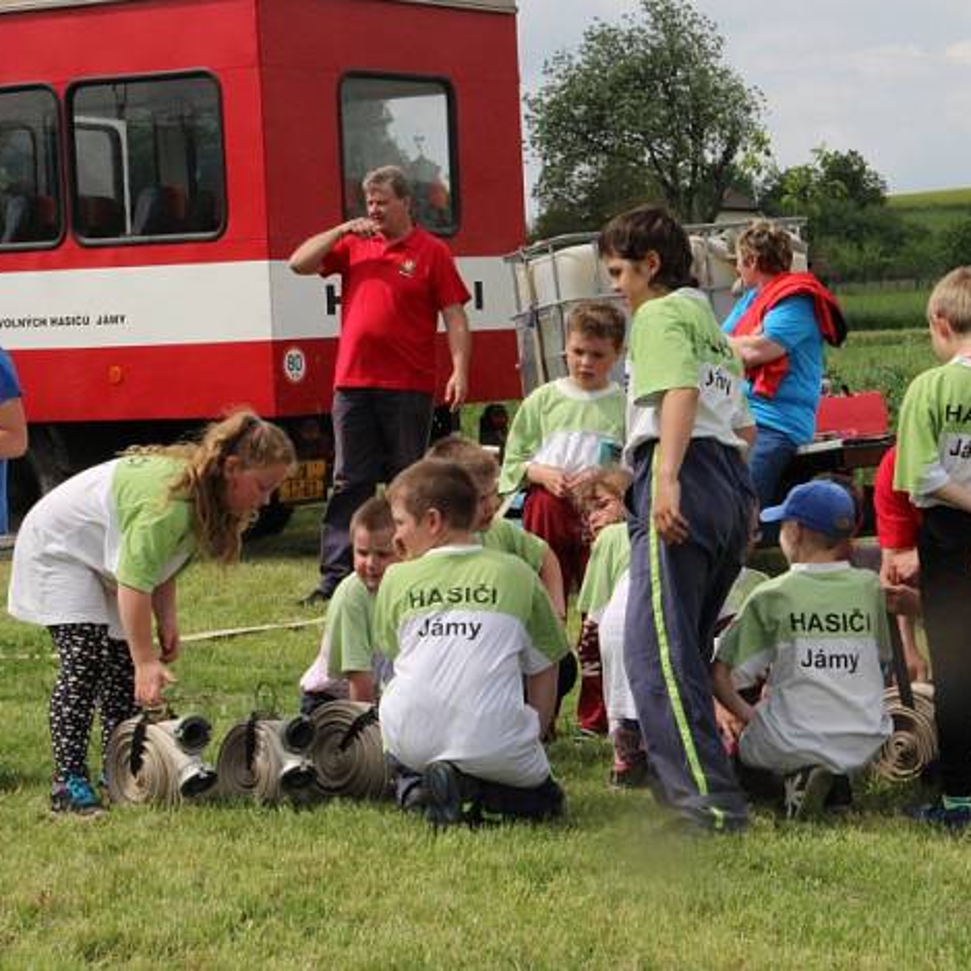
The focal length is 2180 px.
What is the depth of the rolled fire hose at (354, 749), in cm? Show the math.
Edges: (348, 700), (348, 798)
Physical span ~ 28.7 cm
Span in pixels = 798 - 700 = 98 px
Depth = focal length * physical span / span in pixels = 2180 * 28.7 / 98 = 638.4 cm
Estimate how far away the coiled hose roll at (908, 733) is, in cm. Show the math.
Edges: (919, 683), (899, 783)
Physical span ~ 30.6 cm
Span in pixels = sqrt((919 - 899)**2 + (783 - 683)**2) = 102 px
Depth = focal length * physical span / span in pixels = 2180 * 30.6 / 102 = 654.0 cm
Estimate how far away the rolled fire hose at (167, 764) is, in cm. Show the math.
Edges: (104, 772), (216, 772)
Physical span ~ 32.2 cm
Span in pixels = 216 - 104 = 112 px
Depth = focal length * physical span / span in pixels = 2180 * 32.2 / 112 = 626.8 cm
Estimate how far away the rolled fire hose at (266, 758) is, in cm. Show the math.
Edges: (215, 761), (313, 761)
Physical span ~ 28.3 cm
Span in pixels = 313 - 215 = 98 px
Depth = focal length * physical span / span in pixels = 2180 * 28.3 / 98 = 629.5 cm
